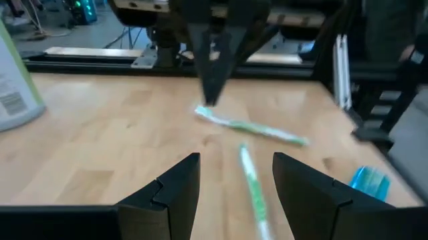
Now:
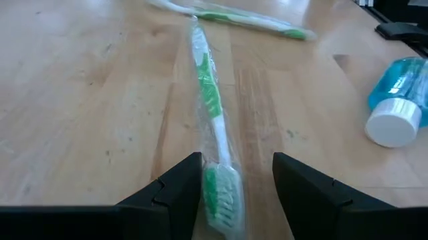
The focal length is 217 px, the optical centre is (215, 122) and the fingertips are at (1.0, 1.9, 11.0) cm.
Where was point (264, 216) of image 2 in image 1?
out of view
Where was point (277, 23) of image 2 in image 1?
[283, 133]
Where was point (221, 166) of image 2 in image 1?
out of view
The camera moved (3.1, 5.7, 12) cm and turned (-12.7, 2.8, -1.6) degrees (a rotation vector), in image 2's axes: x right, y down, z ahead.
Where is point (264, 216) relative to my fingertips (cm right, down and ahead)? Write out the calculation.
In image 1: out of view, so can't triangulate
Estimated depth ≈ 9.4 cm
Right of the camera = (x − centre x) × depth / focal length = (264 − 215) × 9.4 / 217 = 2.1 cm
Down from the camera = (y − centre y) × depth / focal length = (216 − 122) × 9.4 / 217 = 4.1 cm
Offset = (right, down, depth) − fingertips = (2.1, 4.1, 9.4) − (1.0, 1.9, 11.0) = (1.1, 2.2, -1.6) cm
If I closed now, would that point be between the fingertips? maybe
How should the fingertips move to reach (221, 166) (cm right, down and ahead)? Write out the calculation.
In image 1: out of view, so can't triangulate
Estimated depth ≈ 9.7 cm
Right of the camera = (x − centre x) × depth / focal length = (221 − 215) × 9.7 / 217 = 0.3 cm
Down from the camera = (y − centre y) × depth / focal length = (166 − 122) × 9.7 / 217 = 2.0 cm
Offset = (right, down, depth) − fingertips = (0.3, 2.0, 9.7) − (1.0, 1.9, 11.0) = (-0.7, 0.1, -1.3) cm
If I closed now, would that point be between the fingertips? yes
